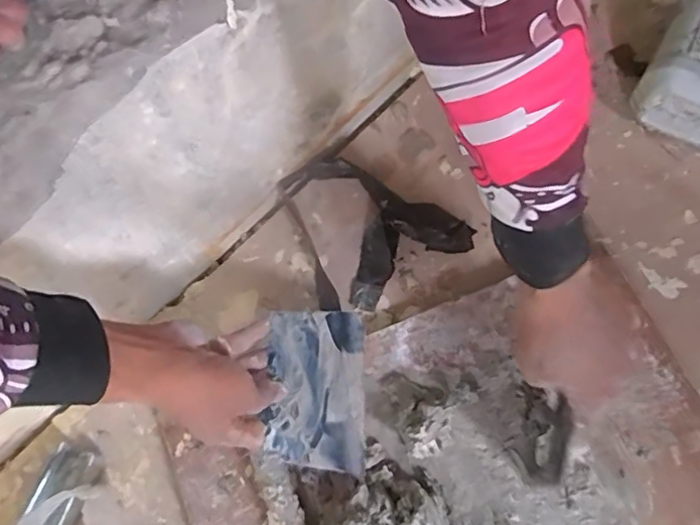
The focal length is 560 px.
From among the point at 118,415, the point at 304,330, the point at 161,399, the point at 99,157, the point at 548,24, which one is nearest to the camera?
the point at 548,24

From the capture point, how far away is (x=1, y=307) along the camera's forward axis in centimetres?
30.1

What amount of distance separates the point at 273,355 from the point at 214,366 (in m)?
0.101

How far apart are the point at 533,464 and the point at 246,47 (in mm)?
446

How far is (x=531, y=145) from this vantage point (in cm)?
30.3

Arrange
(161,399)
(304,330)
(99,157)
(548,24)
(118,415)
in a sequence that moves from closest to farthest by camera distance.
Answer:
(548,24) < (161,399) < (99,157) < (304,330) < (118,415)

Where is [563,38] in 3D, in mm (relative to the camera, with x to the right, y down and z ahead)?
(101, -106, 261)

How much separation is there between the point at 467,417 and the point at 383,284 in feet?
0.523

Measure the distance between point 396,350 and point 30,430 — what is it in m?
0.382

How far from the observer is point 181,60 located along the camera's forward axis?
41.1 cm

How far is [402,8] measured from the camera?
0.930 ft

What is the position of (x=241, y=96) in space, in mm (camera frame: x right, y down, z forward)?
(-93, -142, 480)

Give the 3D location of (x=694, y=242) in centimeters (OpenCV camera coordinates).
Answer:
(37.5, -2.2, 60.5)

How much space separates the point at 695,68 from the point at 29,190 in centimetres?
61.8

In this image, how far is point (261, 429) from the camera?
47.5 cm

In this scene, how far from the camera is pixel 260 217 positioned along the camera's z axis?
0.652 m

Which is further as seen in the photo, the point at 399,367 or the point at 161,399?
the point at 399,367

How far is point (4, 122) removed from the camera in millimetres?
386

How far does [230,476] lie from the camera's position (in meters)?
0.544

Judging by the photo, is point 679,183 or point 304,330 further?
point 679,183

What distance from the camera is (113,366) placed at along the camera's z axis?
350 millimetres

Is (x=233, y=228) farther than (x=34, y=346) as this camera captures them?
Yes

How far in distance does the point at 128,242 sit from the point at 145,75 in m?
0.165
